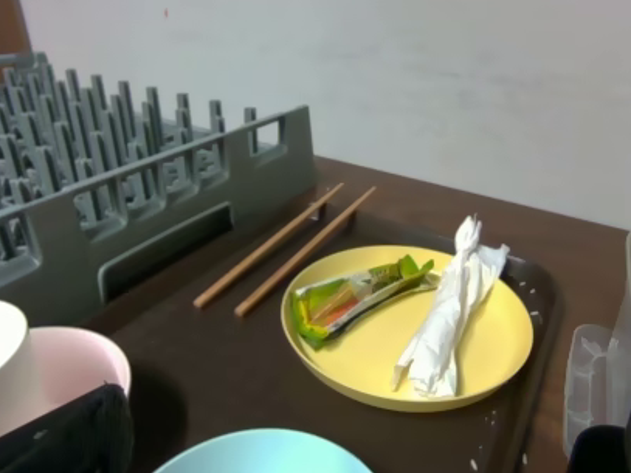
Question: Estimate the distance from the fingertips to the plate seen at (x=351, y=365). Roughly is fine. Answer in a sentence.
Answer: The distance separating the plate seen at (x=351, y=365) from the fingertips is 253 millimeters.

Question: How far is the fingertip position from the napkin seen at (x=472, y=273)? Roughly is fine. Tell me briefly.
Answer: The napkin lies roughly 322 millimeters from the fingertips.

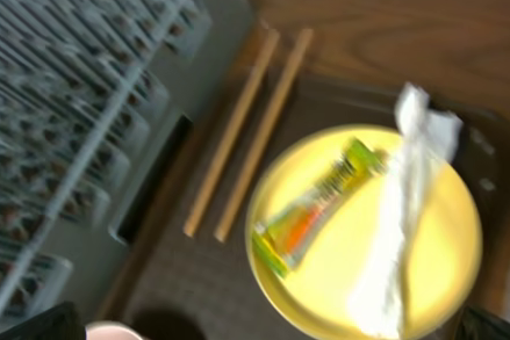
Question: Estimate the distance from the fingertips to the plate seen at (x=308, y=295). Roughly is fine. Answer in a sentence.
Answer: The distance separating the plate seen at (x=308, y=295) from the fingertips is 232 millimeters.

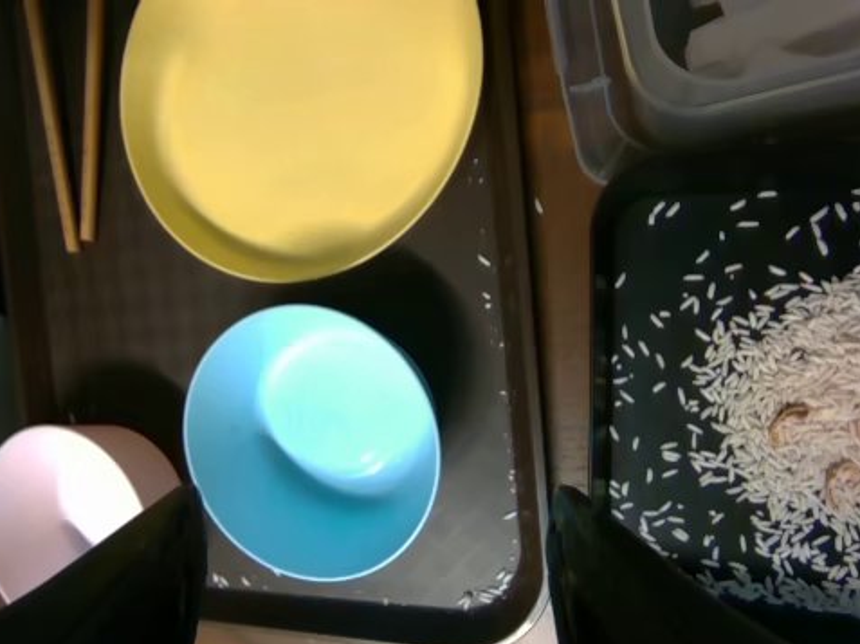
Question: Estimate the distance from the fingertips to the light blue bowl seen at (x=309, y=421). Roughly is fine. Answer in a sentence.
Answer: The distance separating the light blue bowl from the fingertips is 203 millimeters.

